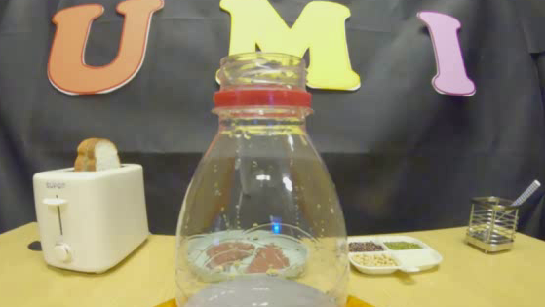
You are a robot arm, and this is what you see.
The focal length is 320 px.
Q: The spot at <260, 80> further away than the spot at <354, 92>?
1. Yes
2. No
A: 2
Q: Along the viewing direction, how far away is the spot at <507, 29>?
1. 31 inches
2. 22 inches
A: 1
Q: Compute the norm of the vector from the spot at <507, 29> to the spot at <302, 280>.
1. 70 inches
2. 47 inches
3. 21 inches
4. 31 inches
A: 2
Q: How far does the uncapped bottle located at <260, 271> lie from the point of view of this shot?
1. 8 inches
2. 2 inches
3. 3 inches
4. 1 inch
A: 3
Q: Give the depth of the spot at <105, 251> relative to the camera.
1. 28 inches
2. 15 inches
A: 2
